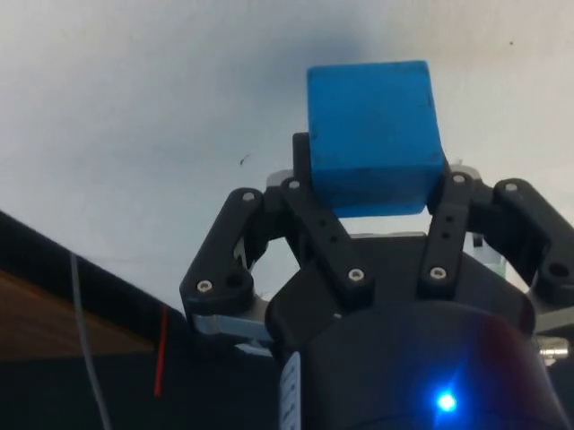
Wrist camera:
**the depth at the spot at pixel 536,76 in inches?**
12.3

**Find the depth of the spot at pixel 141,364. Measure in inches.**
41.2

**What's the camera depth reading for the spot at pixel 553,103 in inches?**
13.2

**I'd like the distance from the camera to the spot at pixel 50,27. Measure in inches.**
11.2

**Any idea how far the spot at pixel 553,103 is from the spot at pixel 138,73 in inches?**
9.8

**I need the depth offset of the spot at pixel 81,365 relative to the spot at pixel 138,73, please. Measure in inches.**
31.0

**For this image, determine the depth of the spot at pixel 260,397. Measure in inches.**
37.9

